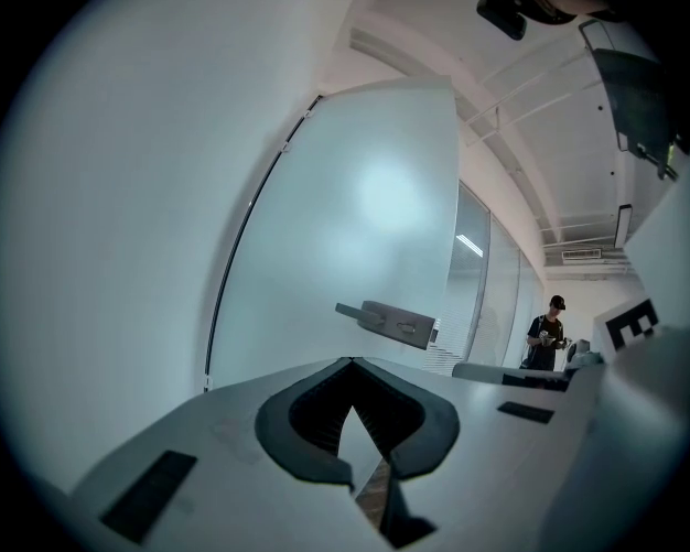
Tell me whether the surface at (327, 230) is closer to the camera than the handle seen at (387, 320).

No.

distance from camera to the surface at (409, 249) in inches?

15.6 inches.

Compare the surface at (306, 212) with the surface at (286, 140): which one is closer to the camera?

The surface at (306, 212).

Do you think the surface at (343, 179) or the surface at (225, 261) is closer to the camera?

The surface at (343, 179).

what is distance of the surface at (498, 272) to the camera
Give it in inches.

55.5 inches.

